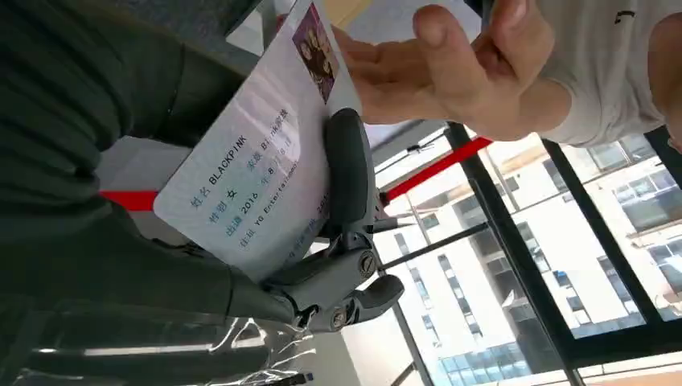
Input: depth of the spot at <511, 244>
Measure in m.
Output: Approximately 2.962 meters.
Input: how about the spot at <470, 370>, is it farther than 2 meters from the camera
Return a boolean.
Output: True
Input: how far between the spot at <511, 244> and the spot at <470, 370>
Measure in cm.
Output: Approximately 136.0 centimeters.
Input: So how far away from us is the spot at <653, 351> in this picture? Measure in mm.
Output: Approximately 2518 millimeters.
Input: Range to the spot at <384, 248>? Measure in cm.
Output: Approximately 395.4 centimeters.
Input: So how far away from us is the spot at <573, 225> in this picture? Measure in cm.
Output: Approximately 282.7 centimeters.
